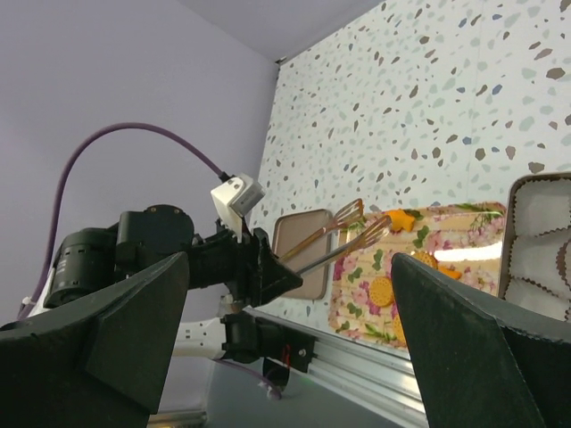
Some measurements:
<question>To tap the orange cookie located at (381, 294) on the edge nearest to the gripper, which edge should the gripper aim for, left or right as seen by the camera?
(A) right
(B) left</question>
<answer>B</answer>
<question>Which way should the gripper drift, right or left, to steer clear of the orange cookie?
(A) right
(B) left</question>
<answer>B</answer>
